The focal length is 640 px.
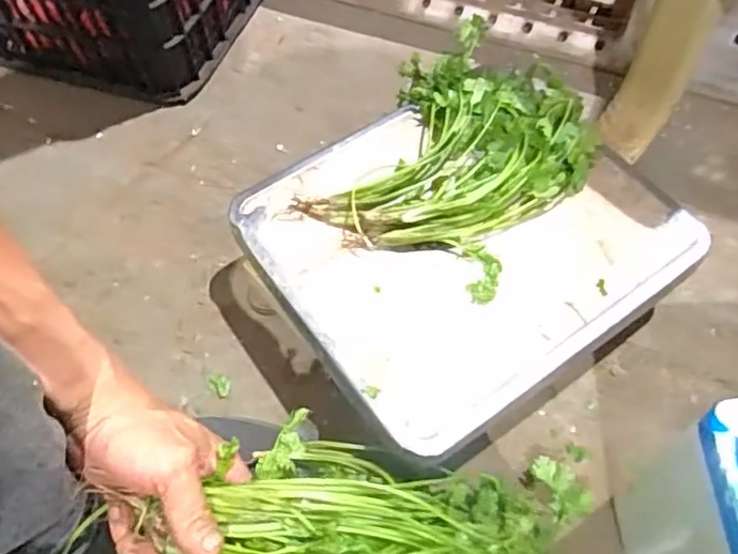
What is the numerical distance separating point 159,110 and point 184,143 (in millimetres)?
66

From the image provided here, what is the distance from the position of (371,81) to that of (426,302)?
1.301 ft

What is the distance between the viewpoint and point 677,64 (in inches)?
23.27

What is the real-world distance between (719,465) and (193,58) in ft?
2.279

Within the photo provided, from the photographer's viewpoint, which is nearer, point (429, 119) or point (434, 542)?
point (434, 542)

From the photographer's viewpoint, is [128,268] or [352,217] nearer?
[352,217]

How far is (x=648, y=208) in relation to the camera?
57.3 cm

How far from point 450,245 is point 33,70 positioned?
0.612 meters

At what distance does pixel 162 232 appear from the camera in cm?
68.7

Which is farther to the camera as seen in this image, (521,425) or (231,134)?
(231,134)

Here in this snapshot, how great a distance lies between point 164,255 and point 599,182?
44.1 cm

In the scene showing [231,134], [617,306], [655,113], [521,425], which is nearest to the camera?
[617,306]

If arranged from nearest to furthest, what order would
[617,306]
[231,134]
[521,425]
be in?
[617,306] → [521,425] → [231,134]

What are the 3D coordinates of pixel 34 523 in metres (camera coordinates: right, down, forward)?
(-0.192, 0.142, 0.366)

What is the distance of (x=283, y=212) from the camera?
22.58 inches

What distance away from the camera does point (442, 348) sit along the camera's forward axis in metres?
0.503

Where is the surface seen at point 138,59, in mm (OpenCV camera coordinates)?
(-268, -253, 739)

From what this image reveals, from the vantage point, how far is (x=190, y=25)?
2.459ft

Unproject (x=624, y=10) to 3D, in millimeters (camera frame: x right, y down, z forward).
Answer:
(325, -340, 812)

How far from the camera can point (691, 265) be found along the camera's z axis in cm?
55.3

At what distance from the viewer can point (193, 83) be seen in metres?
0.783

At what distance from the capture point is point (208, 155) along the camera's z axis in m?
0.742

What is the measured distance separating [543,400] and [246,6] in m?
0.648
